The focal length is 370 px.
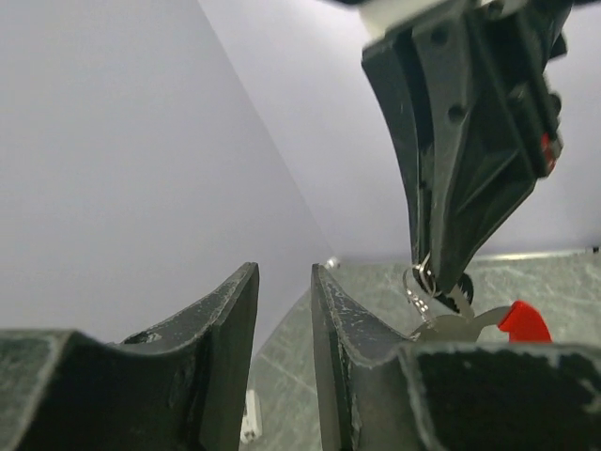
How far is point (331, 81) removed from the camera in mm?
797

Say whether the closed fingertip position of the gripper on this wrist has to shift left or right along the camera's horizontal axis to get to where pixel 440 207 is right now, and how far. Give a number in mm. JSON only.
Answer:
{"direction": "right", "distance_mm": 64}

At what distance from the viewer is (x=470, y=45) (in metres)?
0.154

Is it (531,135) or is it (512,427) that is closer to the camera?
(512,427)

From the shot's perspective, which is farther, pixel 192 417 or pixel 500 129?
pixel 500 129

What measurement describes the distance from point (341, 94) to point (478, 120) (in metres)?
0.681

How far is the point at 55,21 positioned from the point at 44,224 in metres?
0.361

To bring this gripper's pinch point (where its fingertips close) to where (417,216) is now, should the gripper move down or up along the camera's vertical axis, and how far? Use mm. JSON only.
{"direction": "up", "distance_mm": 24}

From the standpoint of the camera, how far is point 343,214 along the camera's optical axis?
1.007m

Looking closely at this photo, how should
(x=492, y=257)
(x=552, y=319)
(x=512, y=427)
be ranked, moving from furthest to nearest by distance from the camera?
(x=492, y=257), (x=552, y=319), (x=512, y=427)

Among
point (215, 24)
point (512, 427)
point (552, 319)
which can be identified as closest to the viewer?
point (512, 427)

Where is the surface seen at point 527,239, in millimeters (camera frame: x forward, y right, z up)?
(764, 477, -23)

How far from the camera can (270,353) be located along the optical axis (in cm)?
85.6

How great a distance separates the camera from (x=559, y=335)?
548 millimetres

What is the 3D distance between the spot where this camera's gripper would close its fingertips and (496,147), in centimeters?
11.3

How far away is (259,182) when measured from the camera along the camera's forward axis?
3.103 ft

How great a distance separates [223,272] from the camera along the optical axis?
84.9 centimetres

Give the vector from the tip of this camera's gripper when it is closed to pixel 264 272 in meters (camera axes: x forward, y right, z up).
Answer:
(0.786, -0.091, -0.095)

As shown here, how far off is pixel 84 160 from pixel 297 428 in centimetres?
61.1

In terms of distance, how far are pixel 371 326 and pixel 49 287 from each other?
68.6cm

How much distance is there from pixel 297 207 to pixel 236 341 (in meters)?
0.943

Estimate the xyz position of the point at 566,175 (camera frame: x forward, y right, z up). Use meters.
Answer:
(0.654, 0.481, 0.095)

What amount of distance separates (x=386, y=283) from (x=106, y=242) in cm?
60.6

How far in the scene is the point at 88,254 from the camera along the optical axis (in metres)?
0.654

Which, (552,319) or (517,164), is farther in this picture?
(552,319)

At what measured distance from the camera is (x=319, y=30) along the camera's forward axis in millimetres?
747

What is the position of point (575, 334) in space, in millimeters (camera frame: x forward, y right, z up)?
(539, 409, -157)
